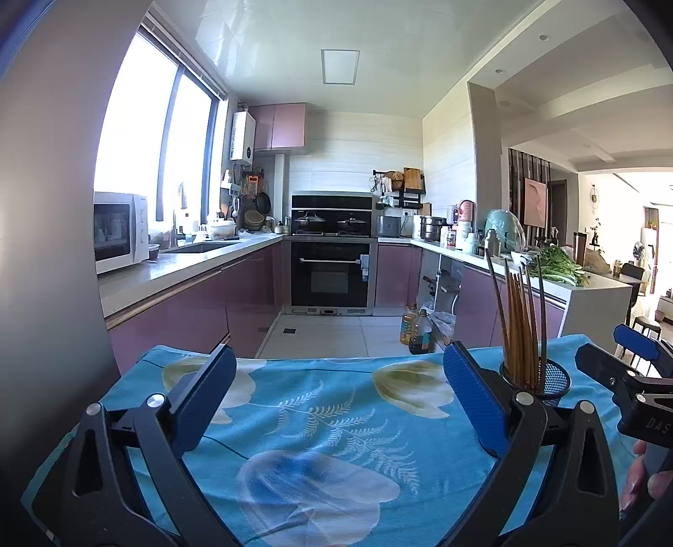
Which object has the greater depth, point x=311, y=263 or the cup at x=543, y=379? point x=311, y=263
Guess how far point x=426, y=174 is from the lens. approximately 9.1 ft
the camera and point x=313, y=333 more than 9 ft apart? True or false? false
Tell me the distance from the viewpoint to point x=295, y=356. approximately 5.8 ft
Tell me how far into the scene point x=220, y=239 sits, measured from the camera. approximately 6.0 ft
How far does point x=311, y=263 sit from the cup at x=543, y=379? approximately 7.6 ft
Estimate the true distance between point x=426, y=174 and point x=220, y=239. approximately 7.6 ft
